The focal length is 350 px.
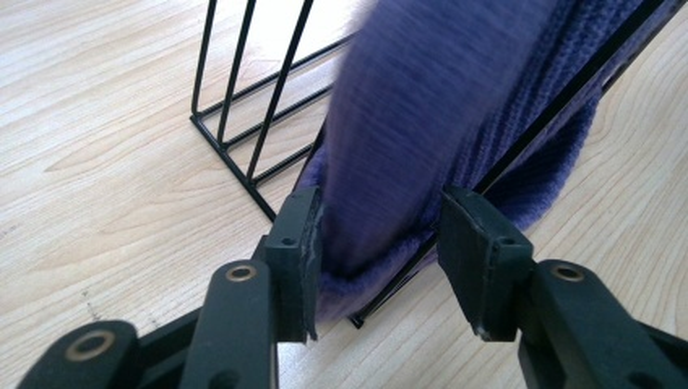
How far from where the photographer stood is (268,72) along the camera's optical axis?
24.6 centimetres

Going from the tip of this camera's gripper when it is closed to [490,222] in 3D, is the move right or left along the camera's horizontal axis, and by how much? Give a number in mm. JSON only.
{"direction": "right", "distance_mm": 24}

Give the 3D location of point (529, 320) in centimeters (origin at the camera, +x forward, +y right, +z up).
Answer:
(7.0, 3.7, -2.5)

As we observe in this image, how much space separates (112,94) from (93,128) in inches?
1.11

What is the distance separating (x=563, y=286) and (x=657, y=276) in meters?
0.185

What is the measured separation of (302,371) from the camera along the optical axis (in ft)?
0.522

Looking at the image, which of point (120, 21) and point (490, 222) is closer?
point (490, 222)

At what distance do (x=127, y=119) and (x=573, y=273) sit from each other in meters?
0.244

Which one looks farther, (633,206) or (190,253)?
(633,206)

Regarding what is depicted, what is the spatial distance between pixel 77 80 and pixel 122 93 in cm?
3.4

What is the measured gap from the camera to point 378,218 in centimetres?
10.7

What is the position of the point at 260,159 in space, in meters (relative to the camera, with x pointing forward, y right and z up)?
(0.211, -0.050, 0.021)

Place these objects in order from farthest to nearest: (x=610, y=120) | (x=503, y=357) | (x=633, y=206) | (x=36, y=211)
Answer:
(x=610, y=120)
(x=633, y=206)
(x=36, y=211)
(x=503, y=357)

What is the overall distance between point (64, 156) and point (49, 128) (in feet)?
0.083

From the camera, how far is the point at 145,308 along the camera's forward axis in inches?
6.60

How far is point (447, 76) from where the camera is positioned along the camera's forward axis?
85mm

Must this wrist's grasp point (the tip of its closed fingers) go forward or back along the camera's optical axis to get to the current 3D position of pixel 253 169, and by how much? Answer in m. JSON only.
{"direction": "forward", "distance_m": 0.082}

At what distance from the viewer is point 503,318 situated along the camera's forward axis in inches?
3.03

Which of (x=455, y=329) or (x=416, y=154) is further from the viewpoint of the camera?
(x=455, y=329)

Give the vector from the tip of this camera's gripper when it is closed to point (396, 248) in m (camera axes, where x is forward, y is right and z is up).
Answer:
(0.011, 0.009, -0.012)

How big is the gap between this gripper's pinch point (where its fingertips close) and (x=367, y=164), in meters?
0.021

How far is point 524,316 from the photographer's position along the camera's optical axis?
7.2 cm

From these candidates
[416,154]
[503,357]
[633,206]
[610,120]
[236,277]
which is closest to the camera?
[236,277]

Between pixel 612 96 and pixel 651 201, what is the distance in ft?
0.287

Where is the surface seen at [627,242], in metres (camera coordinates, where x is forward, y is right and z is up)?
(0.199, 0.161, -0.027)

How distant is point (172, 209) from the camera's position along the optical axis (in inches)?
7.57

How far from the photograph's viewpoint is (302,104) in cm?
23.3
